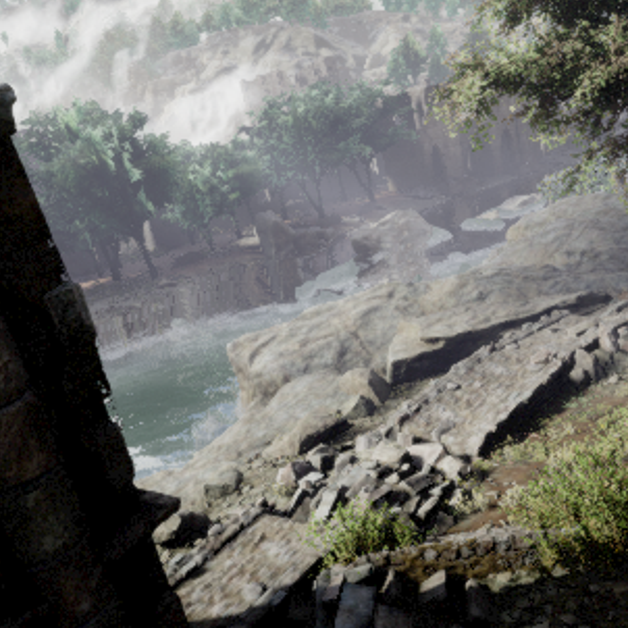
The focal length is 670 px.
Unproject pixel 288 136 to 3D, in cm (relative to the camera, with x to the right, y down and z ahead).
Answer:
(-241, -1570, 5952)

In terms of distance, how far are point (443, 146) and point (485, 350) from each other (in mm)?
61680

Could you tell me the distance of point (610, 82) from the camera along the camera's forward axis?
1424cm

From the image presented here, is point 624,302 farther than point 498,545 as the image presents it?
Yes

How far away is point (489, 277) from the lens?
20.5 m

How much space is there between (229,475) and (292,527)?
11.5 feet

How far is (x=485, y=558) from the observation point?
24.7 ft

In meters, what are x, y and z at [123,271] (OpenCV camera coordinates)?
(-15.79, -3.47, 54.41)

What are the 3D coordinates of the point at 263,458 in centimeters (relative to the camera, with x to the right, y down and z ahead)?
(-107, 298, 1355)

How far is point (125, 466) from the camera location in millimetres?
5852

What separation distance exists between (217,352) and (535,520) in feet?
84.4

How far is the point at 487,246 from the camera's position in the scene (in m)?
46.5

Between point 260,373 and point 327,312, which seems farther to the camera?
point 327,312

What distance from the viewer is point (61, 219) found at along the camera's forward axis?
45.1 meters

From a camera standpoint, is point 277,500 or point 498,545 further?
point 277,500

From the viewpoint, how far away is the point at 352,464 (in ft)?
38.3

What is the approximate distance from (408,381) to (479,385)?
3.48 m

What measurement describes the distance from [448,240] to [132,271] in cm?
2478

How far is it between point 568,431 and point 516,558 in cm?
382

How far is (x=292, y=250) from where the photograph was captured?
5141 centimetres

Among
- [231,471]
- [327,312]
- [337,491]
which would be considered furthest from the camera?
[327,312]

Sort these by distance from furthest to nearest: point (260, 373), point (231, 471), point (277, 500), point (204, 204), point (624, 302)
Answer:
point (204, 204) → point (260, 373) → point (624, 302) → point (231, 471) → point (277, 500)

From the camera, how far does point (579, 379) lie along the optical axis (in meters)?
13.0
